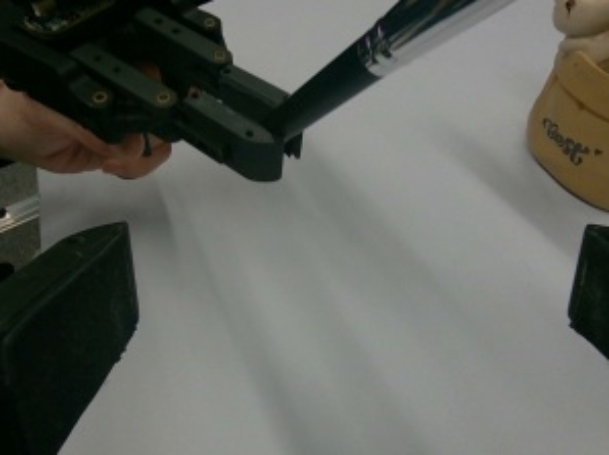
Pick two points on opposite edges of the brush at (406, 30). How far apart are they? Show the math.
Actual size ~ 1.2 cm
Edges: (392, 7), (421, 54)
Size in pixels = sqrt((421 - 392)**2 + (54 - 7)**2) = 55 px
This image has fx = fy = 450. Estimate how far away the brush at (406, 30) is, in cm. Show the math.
Distance from the camera = focal length * actual size / size in pixels = 450 * 1.2 / 55 = 9.8 cm
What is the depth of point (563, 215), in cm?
24.3
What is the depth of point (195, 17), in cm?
18.9
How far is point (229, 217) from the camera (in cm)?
28.3
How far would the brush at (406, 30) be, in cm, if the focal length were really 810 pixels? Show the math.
Distance from the camera = focal length * actual size / size in pixels = 810 * 1.2 / 55 = 17.7 cm
